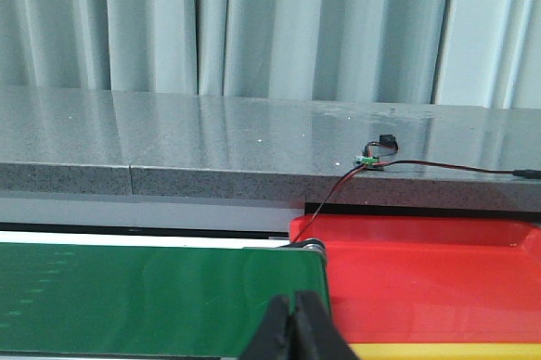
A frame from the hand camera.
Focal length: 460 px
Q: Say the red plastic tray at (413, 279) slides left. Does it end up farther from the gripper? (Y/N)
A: N
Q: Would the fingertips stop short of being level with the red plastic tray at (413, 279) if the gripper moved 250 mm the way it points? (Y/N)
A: Y
